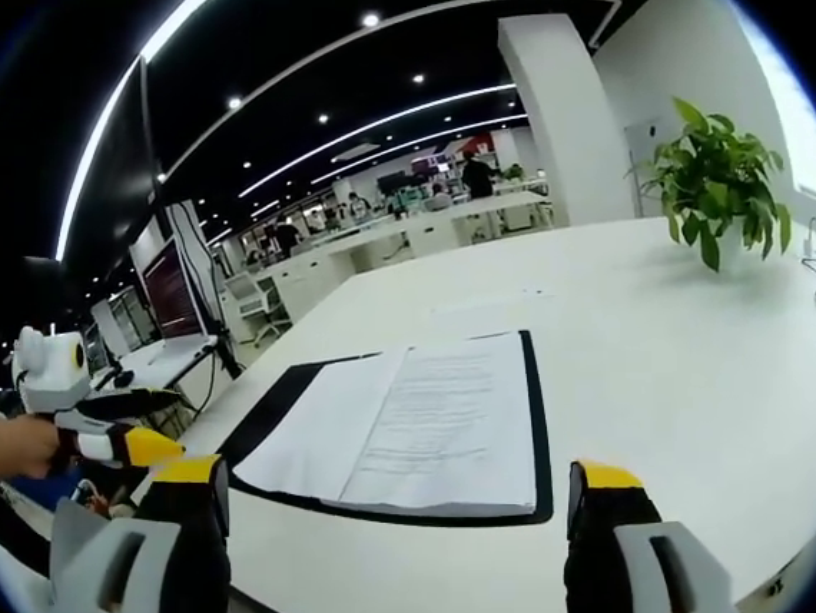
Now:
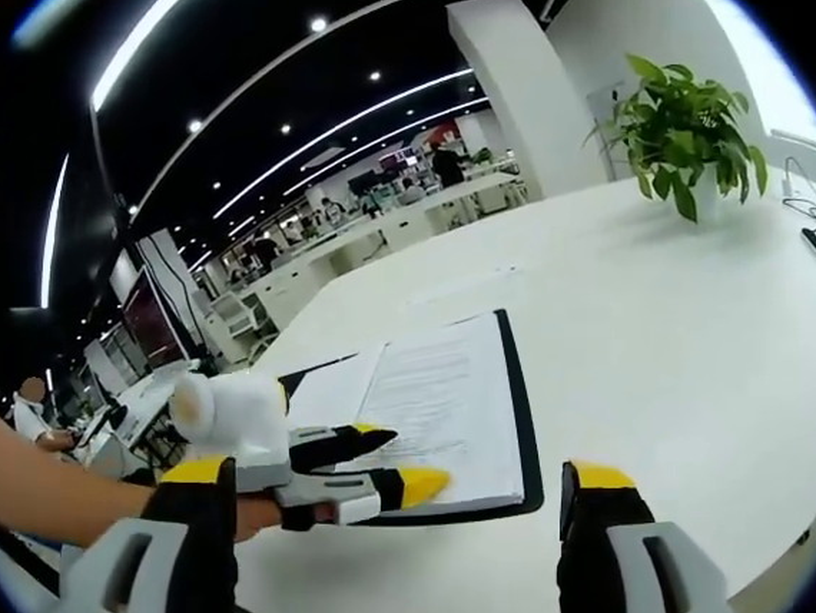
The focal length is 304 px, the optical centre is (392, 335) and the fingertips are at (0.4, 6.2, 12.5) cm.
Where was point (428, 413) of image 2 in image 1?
[449, 420]
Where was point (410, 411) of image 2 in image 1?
[431, 417]
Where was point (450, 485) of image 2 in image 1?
[466, 490]
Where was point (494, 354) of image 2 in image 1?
[516, 372]
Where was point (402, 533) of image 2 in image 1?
[416, 532]
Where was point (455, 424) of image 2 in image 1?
[475, 434]
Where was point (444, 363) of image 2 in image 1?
[467, 375]
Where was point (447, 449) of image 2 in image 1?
[465, 455]
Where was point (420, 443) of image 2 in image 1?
[439, 447]
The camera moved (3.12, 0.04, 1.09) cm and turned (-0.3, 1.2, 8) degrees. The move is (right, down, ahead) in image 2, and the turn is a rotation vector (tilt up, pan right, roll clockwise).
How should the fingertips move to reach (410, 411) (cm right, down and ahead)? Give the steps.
Same point in image 1: (431, 417)
Lens distortion: too large to triangulate
Estimated depth ≈ 33.2 cm
Right of the camera ≈ 2.0 cm
Down from the camera ≈ 8.5 cm
From the fingertips = (right, down, depth) - fingertips = (2.0, 8.5, 33.2) - (0.4, 6.2, 12.5) = (1.6, 2.3, 20.7) cm
Would the fingertips close on that exact spot? no
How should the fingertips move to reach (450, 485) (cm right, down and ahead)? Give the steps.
Same point in image 1: (466, 490)
Lens distortion: too large to triangulate
Estimated depth ≈ 22.4 cm
Right of the camera ≈ 4.7 cm
Down from the camera ≈ 12.2 cm
From the fingertips = (right, down, depth) - fingertips = (4.7, 12.2, 22.4) - (0.4, 6.2, 12.5) = (4.3, 6.0, 9.9) cm
Would the fingertips close on that exact spot? no
